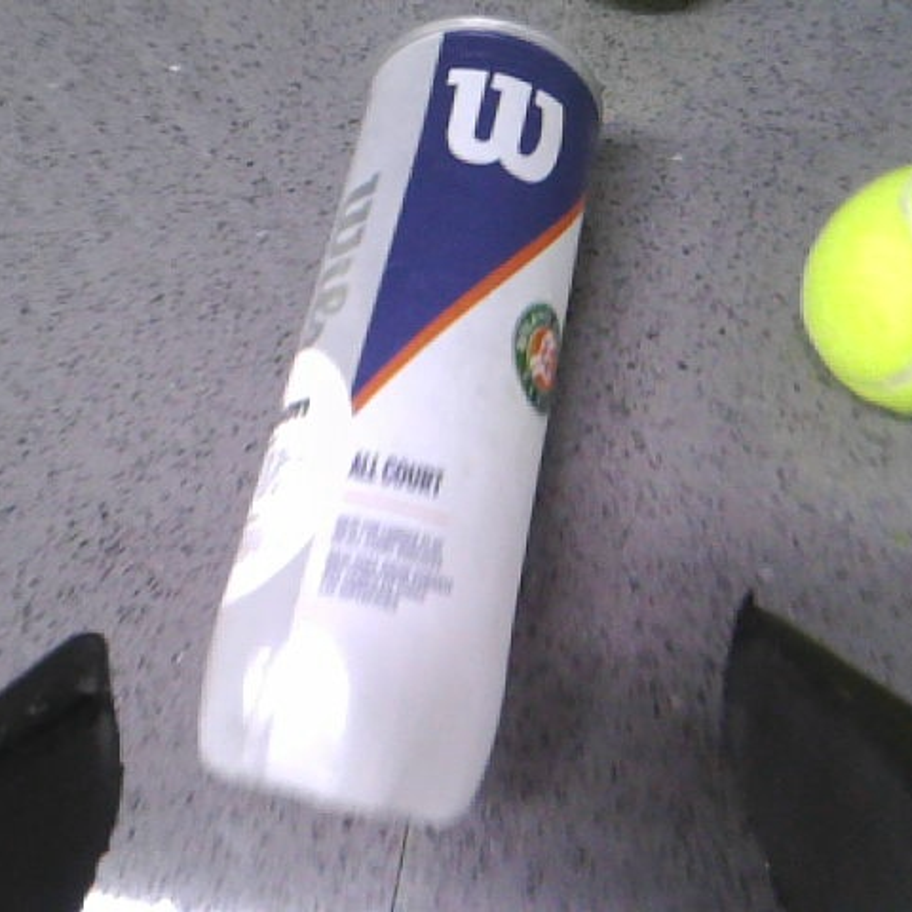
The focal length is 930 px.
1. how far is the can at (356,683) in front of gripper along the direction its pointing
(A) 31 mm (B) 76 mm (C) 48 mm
(B) 76 mm
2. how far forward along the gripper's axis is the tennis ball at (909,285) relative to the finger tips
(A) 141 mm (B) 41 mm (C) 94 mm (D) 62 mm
(A) 141 mm
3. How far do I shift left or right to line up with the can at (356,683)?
14 mm left.
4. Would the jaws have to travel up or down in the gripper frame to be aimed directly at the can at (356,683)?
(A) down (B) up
(A) down
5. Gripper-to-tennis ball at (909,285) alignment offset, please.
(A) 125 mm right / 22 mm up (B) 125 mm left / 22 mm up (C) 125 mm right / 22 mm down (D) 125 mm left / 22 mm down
(A) 125 mm right / 22 mm up
